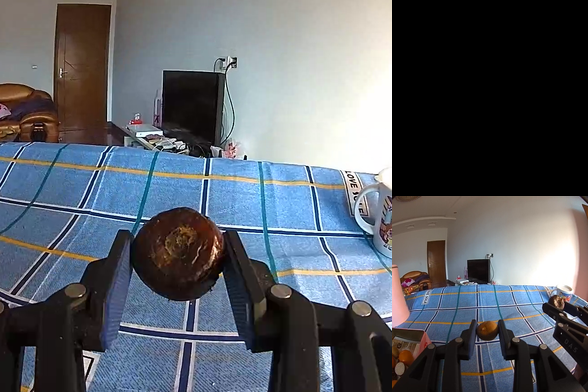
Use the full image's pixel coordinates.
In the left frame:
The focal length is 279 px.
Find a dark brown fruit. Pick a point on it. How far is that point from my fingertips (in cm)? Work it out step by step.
Where the fingertips would meet: pixel (177, 242), depth ≈ 12.9 cm
Dark brown fruit: pixel (178, 252), depth ≈ 10.3 cm
Ahead = object depth - fingertip depth = 10.3 - 12.9 = -2.6 cm
Right of the fingertips ≈ 0.0 cm
Down from the fingertips ≈ -0.3 cm
Straight-line distance = √(ahead² + right² + down²) = √((-2.6)² + 0.0² + (-0.3)²) = 2.6 cm
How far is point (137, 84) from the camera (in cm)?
323.9
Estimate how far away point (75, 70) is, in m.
4.00
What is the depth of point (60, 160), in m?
0.41
